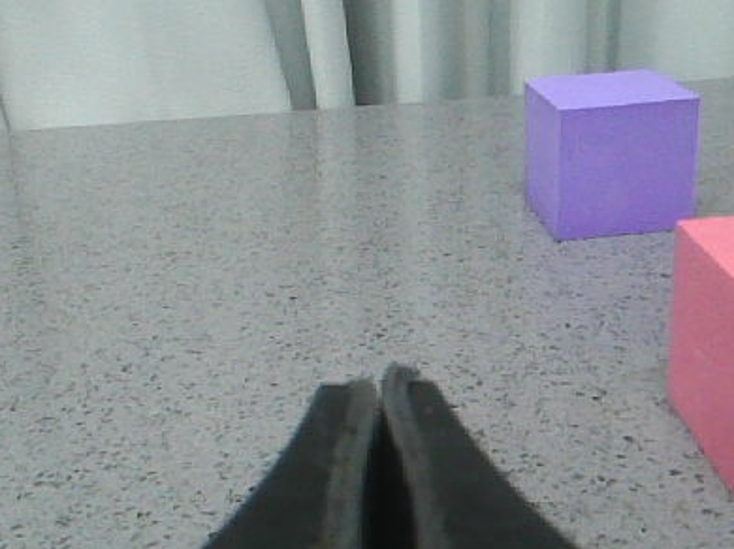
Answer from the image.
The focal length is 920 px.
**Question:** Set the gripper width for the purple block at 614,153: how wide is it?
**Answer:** 0.075 m

